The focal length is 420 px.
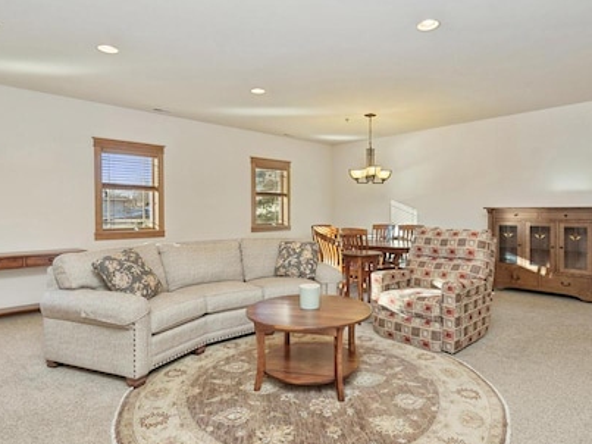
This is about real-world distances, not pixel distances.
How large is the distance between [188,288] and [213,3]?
2.35m

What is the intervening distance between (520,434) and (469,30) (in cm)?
270

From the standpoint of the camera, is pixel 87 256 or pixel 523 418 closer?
pixel 523 418

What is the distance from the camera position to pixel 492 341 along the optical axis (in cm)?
368

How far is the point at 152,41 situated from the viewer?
3.40 m

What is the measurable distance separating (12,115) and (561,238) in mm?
6710

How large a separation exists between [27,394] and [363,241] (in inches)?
159

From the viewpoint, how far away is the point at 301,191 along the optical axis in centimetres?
803

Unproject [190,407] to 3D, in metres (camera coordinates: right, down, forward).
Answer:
(-0.63, 1.10, 2.53)

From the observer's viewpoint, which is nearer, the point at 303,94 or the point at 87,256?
the point at 87,256

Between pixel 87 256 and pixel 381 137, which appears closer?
pixel 87 256

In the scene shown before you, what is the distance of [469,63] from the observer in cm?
377

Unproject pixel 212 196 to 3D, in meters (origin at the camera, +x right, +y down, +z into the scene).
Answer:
(-1.31, -0.41, 6.62)

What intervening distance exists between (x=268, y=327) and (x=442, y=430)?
113 centimetres

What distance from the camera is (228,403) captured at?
256 centimetres

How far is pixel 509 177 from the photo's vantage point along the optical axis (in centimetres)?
596

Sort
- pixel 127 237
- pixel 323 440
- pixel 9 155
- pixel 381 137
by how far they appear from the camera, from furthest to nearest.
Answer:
pixel 381 137 > pixel 127 237 > pixel 9 155 > pixel 323 440

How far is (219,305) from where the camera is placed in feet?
12.0

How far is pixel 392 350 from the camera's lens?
3478 millimetres

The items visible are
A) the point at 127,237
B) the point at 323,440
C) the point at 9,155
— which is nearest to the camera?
the point at 323,440

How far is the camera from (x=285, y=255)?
14.9 feet

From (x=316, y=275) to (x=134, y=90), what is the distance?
2950mm

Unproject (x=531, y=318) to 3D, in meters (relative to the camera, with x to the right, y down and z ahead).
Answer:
(2.53, 1.03, 4.41)
